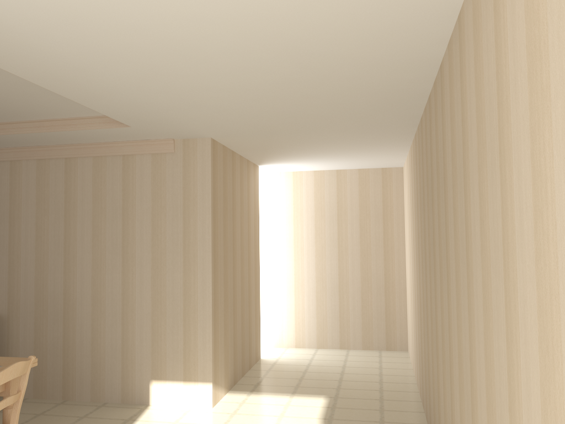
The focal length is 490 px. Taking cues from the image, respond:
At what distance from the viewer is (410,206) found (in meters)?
5.41

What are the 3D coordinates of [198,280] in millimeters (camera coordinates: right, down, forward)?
(-778, 639, 4554)

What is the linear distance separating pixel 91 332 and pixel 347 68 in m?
3.56

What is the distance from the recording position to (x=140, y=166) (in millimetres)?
4726

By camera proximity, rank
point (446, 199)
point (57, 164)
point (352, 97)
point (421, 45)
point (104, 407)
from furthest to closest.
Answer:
point (57, 164), point (104, 407), point (352, 97), point (446, 199), point (421, 45)

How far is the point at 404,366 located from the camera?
5840 millimetres

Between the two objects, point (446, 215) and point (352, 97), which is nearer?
point (446, 215)

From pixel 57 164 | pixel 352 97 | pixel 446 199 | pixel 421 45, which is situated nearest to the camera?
pixel 421 45

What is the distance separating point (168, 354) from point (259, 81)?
9.23 ft

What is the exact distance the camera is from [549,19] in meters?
1.04

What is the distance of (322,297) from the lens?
6.84 m

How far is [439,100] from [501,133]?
1445mm

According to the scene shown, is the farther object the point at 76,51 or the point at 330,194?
the point at 330,194

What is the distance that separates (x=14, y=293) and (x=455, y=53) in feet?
15.3

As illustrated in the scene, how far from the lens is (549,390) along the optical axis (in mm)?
1087

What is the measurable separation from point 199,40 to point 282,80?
736 mm

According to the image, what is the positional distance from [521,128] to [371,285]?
5.63 metres

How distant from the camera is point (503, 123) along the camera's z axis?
1.43 metres

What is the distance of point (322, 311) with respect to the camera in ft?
22.4

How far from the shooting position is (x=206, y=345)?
4.51 meters

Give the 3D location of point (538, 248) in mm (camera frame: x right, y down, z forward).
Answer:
(597, 85, 1139)

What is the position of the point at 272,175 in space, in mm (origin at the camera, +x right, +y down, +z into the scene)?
(-139, -530, 7065)

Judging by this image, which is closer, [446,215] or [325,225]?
[446,215]
